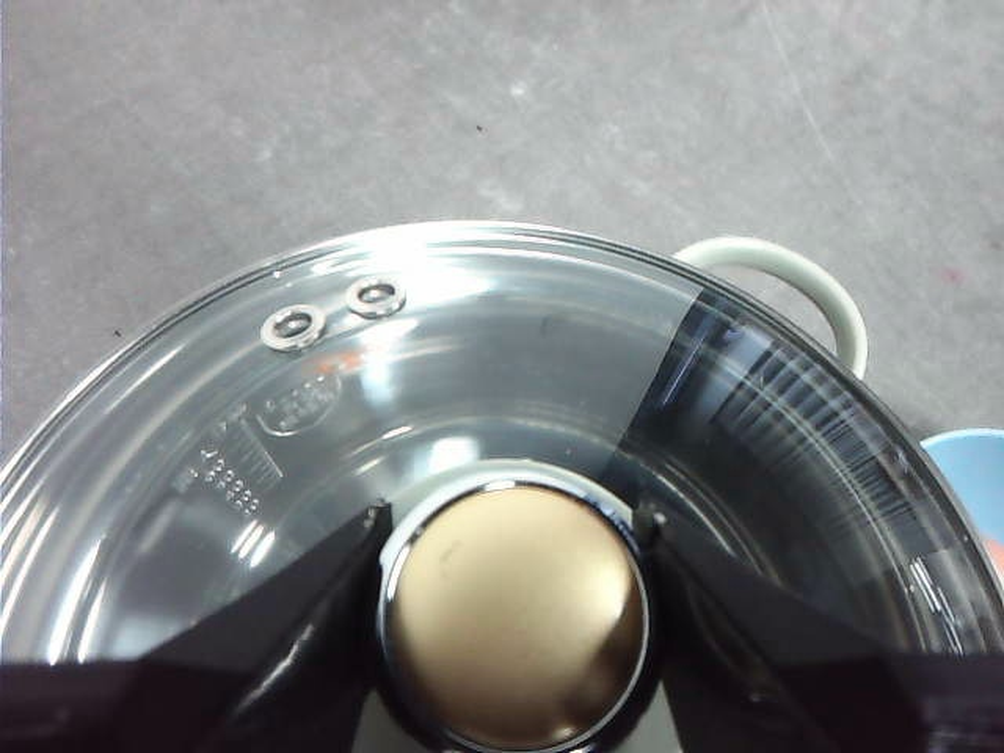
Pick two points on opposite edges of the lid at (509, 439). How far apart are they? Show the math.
Physical size ≈ 22.0 cm
Edge pixels: (27, 444), (905, 436)
Size in pixels = √((905 - 27)² + (444 - 436)²) = 878 px
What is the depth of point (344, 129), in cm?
41.6
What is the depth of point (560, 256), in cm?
20.9
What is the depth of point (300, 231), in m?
0.381
